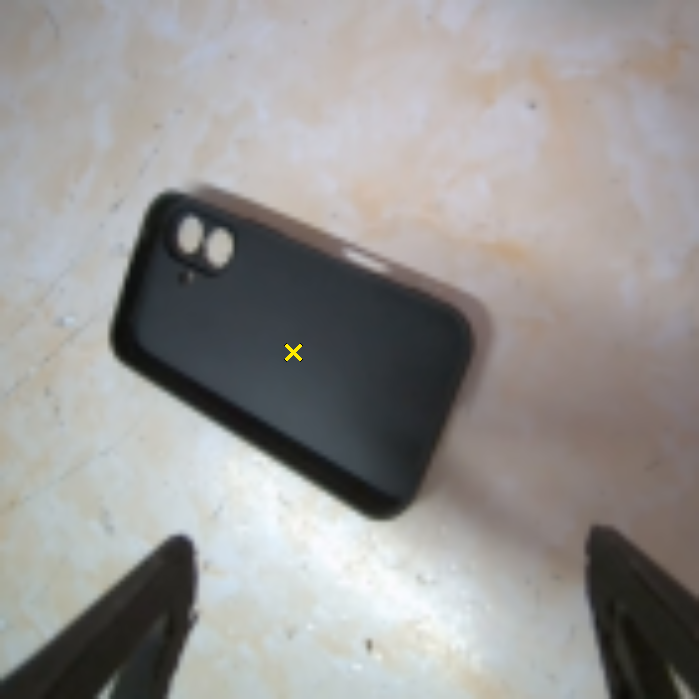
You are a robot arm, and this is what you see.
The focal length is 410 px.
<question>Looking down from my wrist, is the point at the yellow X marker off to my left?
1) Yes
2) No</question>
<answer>1</answer>
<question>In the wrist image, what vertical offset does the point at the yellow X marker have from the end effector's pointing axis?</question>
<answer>Up by 1.0 centimetres.</answer>
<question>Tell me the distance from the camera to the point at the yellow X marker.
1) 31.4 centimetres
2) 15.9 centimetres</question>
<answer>2</answer>
